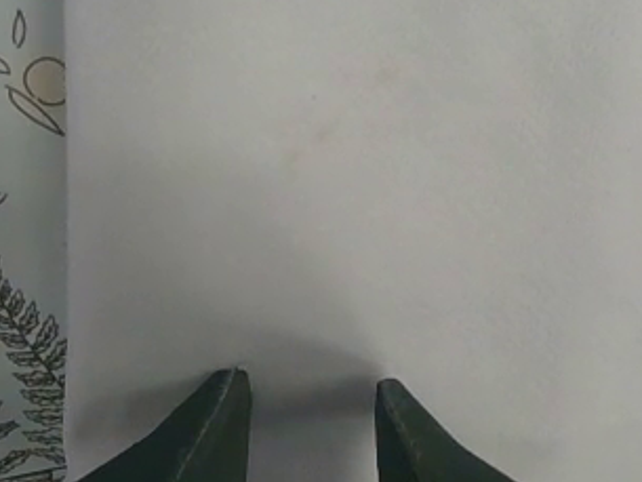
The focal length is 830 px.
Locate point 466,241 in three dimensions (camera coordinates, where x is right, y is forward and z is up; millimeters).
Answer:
(27, 154, 0)

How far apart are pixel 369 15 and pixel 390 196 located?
0.031m

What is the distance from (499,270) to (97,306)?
75 mm

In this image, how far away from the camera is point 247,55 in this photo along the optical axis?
0.131 meters

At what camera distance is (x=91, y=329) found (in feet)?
0.461

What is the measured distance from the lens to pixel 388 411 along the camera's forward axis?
0.401 ft

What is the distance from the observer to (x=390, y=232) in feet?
0.490

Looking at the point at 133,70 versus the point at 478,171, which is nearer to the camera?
the point at 133,70

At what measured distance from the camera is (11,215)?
131mm

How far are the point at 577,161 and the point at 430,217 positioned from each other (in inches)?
1.18

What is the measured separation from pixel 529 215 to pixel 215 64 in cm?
6.5

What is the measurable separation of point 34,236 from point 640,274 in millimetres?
117

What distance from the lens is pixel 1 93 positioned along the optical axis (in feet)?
0.410

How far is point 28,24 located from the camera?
12.3 centimetres

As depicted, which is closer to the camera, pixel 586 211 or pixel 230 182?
pixel 230 182

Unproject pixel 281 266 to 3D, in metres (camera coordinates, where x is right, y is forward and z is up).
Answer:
(-0.007, 0.146, -0.005)

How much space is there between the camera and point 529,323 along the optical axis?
16.5 centimetres

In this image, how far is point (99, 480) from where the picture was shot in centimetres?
9.2

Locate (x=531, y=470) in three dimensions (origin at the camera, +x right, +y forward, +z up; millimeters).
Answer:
(46, 179, -50)

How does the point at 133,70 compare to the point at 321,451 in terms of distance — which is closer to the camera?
the point at 133,70

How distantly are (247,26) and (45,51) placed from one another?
3.1 cm
